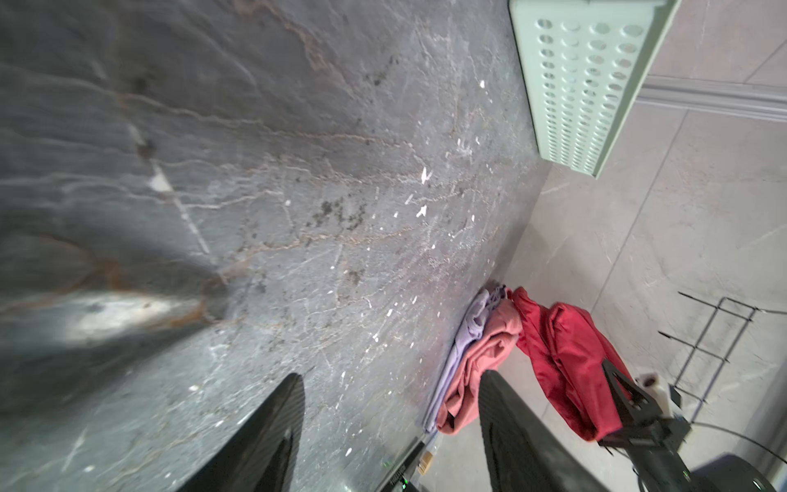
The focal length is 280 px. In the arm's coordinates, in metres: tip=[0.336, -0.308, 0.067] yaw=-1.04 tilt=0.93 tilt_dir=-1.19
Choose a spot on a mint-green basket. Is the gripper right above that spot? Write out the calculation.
Mint-green basket: at (588, 45)
Spot straight below the gripper: (293, 315)
Error right in the picture ≈ 0.193 m
Error up in the picture ≈ 0.092 m
Picture right, in the arm's axes = (cos(yaw), sin(yaw)) = (cos(-1.04), sin(-1.04)) = (0.506, -0.862)
Picture up, in the arm's axes = (-sin(yaw), cos(yaw)) = (0.862, 0.506)
Move = error right × picture right + error up × picture up = 0.193 × (0.506, -0.862) + 0.092 × (0.862, 0.506) = (0.177, -0.120) m
New position = tip + move = (0.336, -0.308) + (0.177, -0.120) = (0.513, -0.428) m
Distance to move = √(0.177² + (-0.120)²) = 0.214 m
Lined up (within 0.02 m)? 0.214 ≥ 0.02, so no
